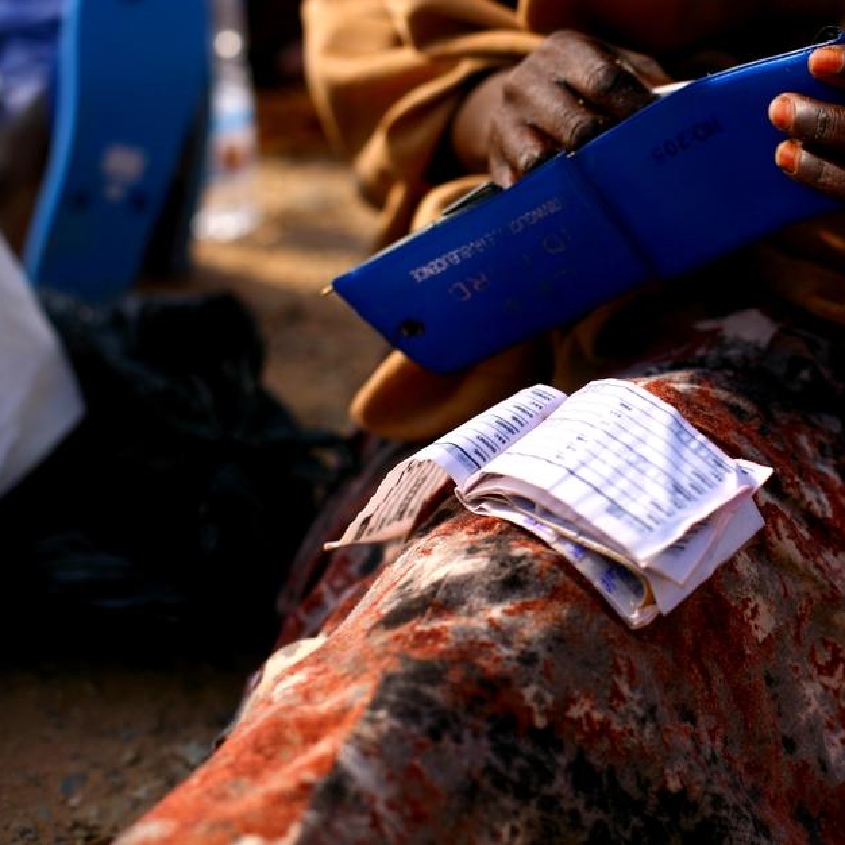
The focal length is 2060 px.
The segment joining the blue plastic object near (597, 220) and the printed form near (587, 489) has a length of 6.3 in.
